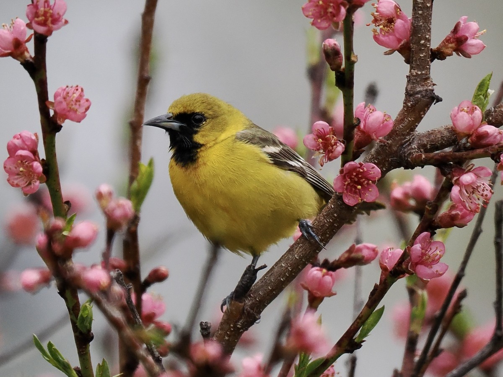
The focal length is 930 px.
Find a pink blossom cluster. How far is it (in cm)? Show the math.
Pixel: (24, 163)
Edges: (21, 132), (27, 194)
Size in pixels = √((27 − 21)² + (194 − 132)²) = 62 px
True size ≈ 2.4 cm
Depth = focal length × true size / size in pixels = 930 × 2.4 / 62 = 36.0 cm
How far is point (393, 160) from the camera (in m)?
0.374
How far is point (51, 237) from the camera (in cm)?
32.0
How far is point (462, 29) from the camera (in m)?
0.378
